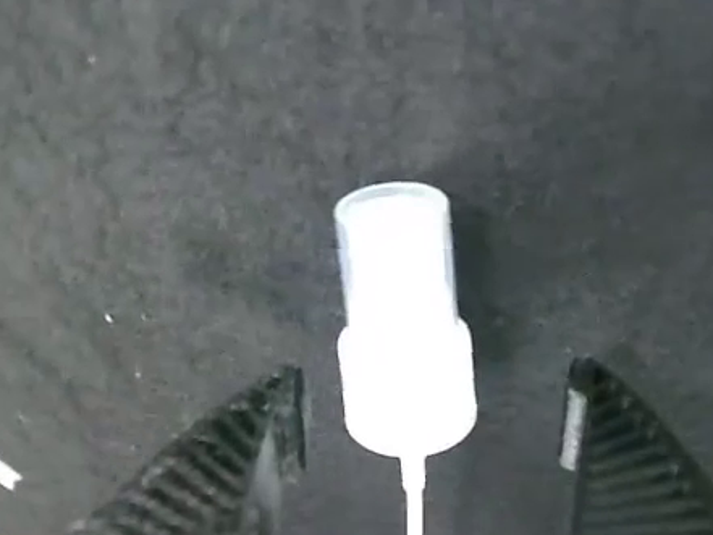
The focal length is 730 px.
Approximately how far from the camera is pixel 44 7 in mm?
117

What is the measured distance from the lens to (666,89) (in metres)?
0.102

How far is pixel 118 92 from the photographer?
0.122 m

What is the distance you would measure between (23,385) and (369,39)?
0.107 metres

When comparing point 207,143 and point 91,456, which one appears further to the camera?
point 91,456

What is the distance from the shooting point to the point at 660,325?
0.121m

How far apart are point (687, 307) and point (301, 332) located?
0.068m

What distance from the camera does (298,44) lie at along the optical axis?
0.368 feet

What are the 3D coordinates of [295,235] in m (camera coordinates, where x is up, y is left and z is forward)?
(0.006, 0.011, 0.129)

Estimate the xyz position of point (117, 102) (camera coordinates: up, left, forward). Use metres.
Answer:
(0.027, 0.039, 0.123)

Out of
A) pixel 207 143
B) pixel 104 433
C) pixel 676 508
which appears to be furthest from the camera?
pixel 104 433

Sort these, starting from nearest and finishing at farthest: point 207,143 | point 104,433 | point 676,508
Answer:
point 676,508 → point 207,143 → point 104,433

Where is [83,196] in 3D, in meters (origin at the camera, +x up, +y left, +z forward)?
(0.013, 0.049, 0.132)

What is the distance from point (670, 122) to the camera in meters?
0.104

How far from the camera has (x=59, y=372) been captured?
15.6cm

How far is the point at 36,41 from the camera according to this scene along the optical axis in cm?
12.0

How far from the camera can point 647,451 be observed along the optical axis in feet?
0.337

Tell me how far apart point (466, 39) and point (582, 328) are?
52mm

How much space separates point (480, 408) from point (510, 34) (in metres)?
0.070

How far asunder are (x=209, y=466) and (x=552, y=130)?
0.229 ft

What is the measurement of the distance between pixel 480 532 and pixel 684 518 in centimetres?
7.3

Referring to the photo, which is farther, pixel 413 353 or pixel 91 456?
pixel 91 456

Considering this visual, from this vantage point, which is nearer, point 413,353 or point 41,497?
point 413,353
